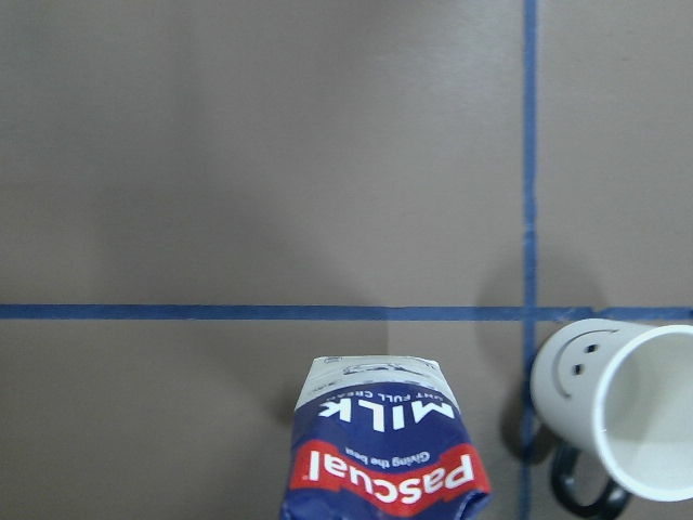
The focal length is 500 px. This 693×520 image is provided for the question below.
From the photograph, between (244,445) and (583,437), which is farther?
(244,445)

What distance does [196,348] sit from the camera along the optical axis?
336mm

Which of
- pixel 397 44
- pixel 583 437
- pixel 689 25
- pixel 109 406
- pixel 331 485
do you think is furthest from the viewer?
pixel 689 25

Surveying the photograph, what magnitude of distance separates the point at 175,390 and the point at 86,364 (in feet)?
0.197

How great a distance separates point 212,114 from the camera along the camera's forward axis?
1.118 ft

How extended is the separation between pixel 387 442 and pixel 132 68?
291 millimetres

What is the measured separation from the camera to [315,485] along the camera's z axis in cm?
17.7

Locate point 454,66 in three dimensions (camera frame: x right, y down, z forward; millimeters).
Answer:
(76, -140, 359)

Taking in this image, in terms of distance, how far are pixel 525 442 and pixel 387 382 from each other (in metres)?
0.186

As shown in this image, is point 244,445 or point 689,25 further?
point 689,25

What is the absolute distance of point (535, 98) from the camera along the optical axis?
1.197 ft

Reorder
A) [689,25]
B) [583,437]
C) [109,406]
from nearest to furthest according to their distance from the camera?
[583,437] < [109,406] < [689,25]

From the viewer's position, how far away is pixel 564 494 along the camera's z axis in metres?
0.347

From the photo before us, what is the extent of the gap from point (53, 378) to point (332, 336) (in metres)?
0.184

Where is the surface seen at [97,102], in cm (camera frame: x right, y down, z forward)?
(-16.5, -10.7, 33.4)

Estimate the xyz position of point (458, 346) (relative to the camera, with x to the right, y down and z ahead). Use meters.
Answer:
(0.078, 0.058, 0.354)

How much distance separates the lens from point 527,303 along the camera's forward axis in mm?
360

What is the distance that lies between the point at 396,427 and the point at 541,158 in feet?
0.811

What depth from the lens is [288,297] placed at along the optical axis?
13.50 inches

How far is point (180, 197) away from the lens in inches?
13.28

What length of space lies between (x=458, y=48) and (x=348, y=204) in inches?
5.43

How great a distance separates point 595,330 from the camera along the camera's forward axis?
1.020 feet

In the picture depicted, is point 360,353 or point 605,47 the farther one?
point 605,47
